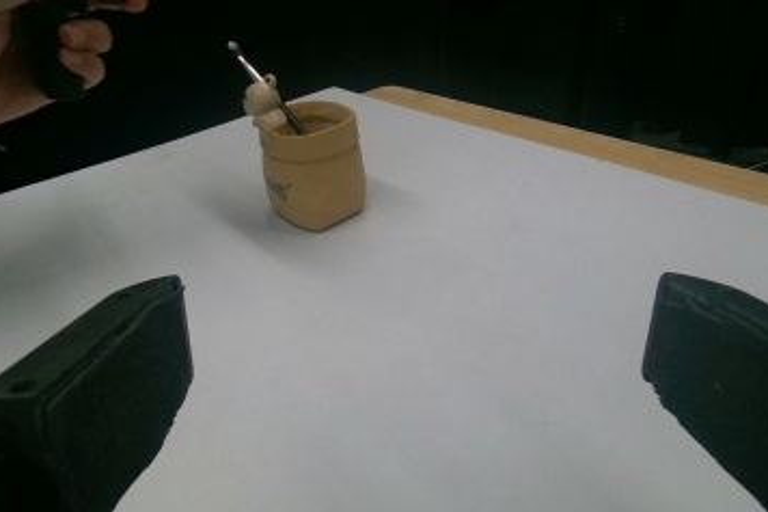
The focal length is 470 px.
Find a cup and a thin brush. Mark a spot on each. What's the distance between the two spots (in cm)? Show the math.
Cup: at (313, 160), depth ≈ 32.8 cm
Thin brush: at (294, 122), depth ≈ 35.6 cm
Offset in the image plane ≈ 4.0 cm
Depth offset = 35.6 − 32.8 = 2.8 cm
Straight-line distance = √(offset in the image plane² + depth offset²) = √(4.0² + 2.8²) = 4.9 cm
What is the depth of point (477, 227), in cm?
34.7
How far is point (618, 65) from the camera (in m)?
1.473
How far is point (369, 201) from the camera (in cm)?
39.2
